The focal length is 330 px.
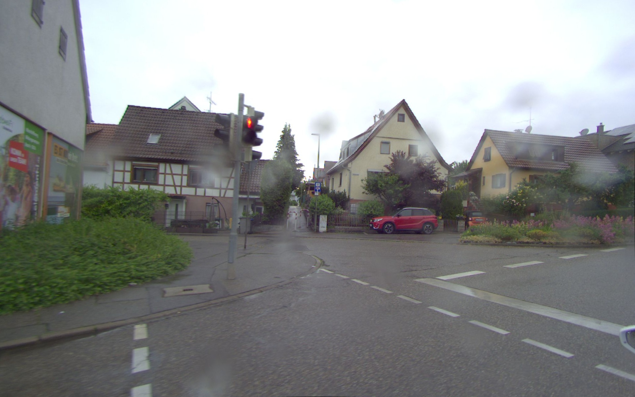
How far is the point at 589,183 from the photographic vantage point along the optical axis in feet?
75.7

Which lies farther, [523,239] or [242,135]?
[523,239]

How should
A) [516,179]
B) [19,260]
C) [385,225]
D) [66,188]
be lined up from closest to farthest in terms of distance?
[19,260] < [66,188] < [385,225] < [516,179]

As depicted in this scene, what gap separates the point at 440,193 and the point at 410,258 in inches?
664

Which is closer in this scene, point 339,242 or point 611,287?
point 611,287

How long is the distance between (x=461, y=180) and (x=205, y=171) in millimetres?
21265

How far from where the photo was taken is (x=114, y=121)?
87.9ft

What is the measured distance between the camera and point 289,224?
75.2 ft

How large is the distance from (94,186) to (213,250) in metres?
18.5

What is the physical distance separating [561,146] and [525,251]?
23.4 m

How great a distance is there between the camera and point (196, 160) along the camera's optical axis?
943 inches

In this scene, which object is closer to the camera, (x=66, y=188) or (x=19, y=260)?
(x=19, y=260)

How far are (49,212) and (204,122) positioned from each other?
17.7 meters

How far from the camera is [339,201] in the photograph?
25.2 metres

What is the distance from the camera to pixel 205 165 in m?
24.0

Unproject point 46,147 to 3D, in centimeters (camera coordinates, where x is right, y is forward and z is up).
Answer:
(-763, 909, 143)

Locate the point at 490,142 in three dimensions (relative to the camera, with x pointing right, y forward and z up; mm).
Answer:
(15314, 29250, 5020)

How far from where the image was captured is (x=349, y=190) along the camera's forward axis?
25569mm

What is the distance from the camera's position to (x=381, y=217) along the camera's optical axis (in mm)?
19777

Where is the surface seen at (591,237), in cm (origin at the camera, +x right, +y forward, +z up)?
(1080, 1294, -138)

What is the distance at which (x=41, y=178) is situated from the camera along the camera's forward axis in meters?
9.02

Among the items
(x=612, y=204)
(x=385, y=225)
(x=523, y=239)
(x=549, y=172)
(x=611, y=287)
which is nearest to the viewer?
(x=611, y=287)

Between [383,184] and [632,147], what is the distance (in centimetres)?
3112
